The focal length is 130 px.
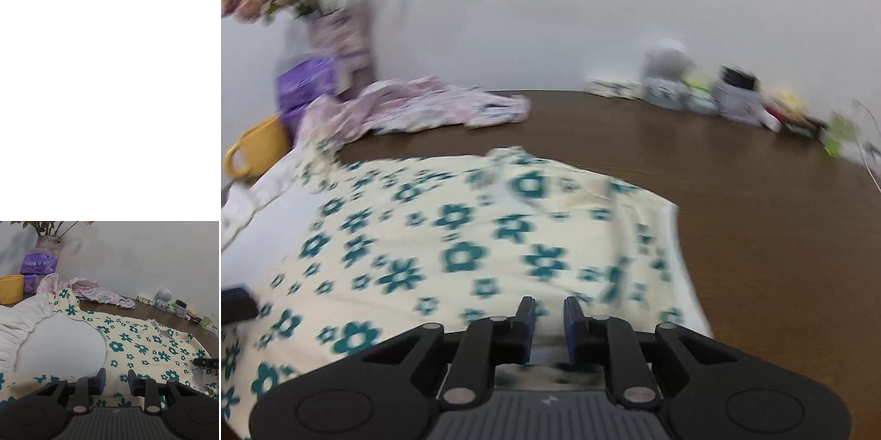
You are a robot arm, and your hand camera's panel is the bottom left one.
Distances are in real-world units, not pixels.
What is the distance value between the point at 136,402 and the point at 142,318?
340 mm

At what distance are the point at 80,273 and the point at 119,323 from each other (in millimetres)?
440

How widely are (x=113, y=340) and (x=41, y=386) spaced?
174 mm

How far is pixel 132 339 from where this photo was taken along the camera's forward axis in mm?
280

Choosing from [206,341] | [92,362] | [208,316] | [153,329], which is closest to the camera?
[92,362]

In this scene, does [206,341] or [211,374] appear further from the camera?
[206,341]

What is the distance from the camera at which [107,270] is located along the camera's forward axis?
0.622m

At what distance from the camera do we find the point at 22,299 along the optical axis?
32.5cm

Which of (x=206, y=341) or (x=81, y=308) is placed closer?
(x=81, y=308)

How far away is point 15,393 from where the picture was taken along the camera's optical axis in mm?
84

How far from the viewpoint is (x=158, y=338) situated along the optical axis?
32.1 centimetres

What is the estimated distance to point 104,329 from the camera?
0.916 ft

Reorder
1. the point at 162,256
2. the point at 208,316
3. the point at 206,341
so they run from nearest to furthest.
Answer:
1. the point at 206,341
2. the point at 162,256
3. the point at 208,316

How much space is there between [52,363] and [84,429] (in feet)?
0.455

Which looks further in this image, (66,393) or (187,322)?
(187,322)

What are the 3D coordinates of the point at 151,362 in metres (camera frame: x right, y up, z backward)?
(0.079, -0.060, -0.221)

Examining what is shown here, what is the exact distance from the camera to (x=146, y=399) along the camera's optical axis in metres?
0.065

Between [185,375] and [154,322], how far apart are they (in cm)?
21.6

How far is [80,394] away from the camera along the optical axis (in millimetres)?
72

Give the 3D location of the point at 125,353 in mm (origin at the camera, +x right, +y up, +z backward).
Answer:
(29, -42, -225)

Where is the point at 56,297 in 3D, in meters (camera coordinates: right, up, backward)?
(-0.144, 0.092, -0.311)

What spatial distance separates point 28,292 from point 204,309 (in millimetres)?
1203

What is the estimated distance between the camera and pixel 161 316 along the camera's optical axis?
56.1 cm
